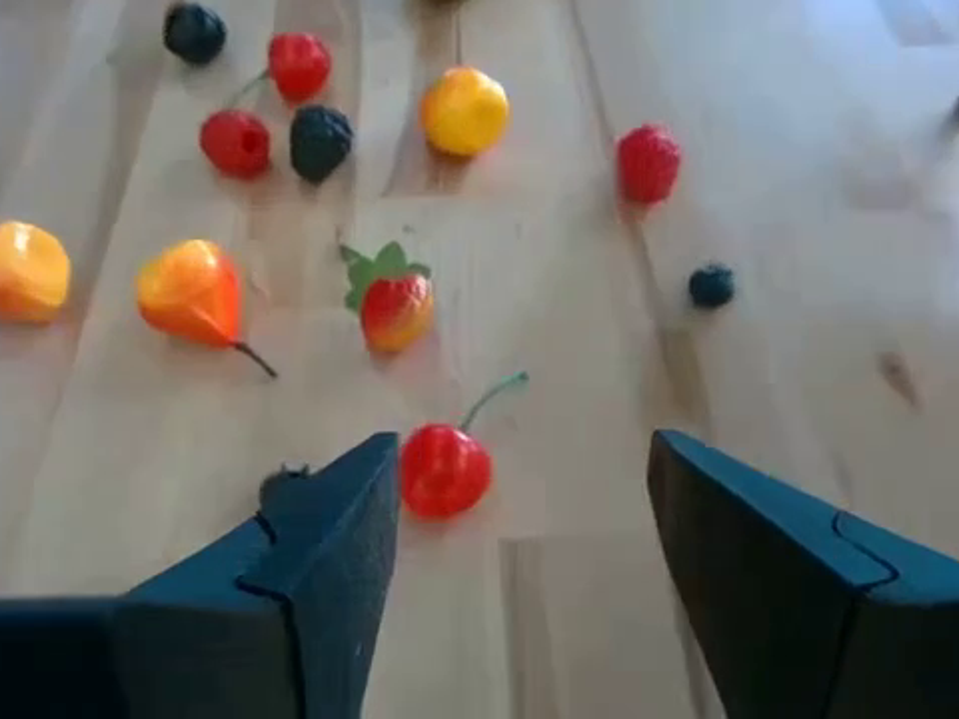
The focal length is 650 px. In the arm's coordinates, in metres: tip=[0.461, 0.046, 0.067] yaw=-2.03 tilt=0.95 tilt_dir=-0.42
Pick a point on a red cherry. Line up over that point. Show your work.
Red cherry: at (234, 132)
Going straight down, the gripper lands at: (532, 581)
Offset right in the picture: about -0.102 m
Offset up in the picture: about 0.154 m
Picture right, in the arm's axes = (cos(yaw), sin(yaw)) = (cos(-2.03), sin(-2.03)) = (-0.443, -0.896)
Picture up, in the arm's axes = (-sin(yaw), cos(yaw)) = (0.896, -0.443)
Move = offset right * picture right + offset up * picture up = -0.102 * (-0.443, -0.896) + 0.154 * (0.896, -0.443) = (0.183, 0.023) m
New position = tip + move = (0.461, 0.046) + (0.183, 0.023) = (0.644, 0.069) m
Distance to move = sqrt(0.183^2 + 0.023^2) = 0.184 m
Lined up before the move (within 0.02 m)? 0.184 >= 0.02, so no
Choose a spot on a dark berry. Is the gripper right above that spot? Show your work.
Dark berry: at (318, 126)
Going straight down, the gripper lands at: (532, 581)
Offset right in the picture: about -0.071 m
Offset up in the picture: about 0.155 m
Picture right, in the arm's axes = (cos(yaw), sin(yaw)) = (cos(-2.03), sin(-2.03)) = (-0.443, -0.896)
Picture up, in the arm's axes = (-sin(yaw), cos(yaw)) = (0.896, -0.443)
Move = offset right * picture right + offset up * picture up = -0.071 * (-0.443, -0.896) + 0.155 * (0.896, -0.443) = (0.170, -0.005) m
New position = tip + move = (0.461, 0.046) + (0.170, -0.005) = (0.631, 0.041) m
Distance to move = sqrt(0.170^2 + (-0.005)^2) = 0.170 m
Lined up (within 0.02 m)? 0.170 >= 0.02, so no
